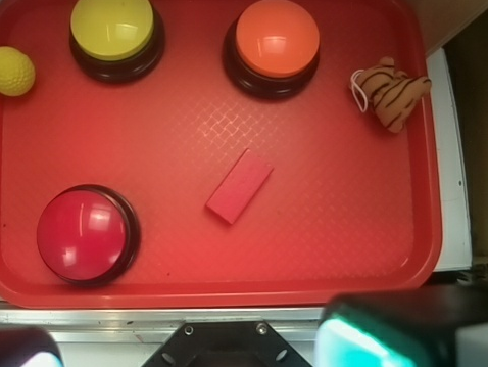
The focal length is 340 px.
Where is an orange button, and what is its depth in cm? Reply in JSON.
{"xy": [272, 47], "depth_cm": 26.7}
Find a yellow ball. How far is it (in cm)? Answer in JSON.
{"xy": [8, 70], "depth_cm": 27.0}
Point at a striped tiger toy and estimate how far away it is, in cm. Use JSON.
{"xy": [388, 93], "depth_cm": 27.1}
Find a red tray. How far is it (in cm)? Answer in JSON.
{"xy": [190, 275], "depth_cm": 29.2}
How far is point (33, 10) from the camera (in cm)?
30.7
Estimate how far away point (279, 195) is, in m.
0.295
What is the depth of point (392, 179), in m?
0.297
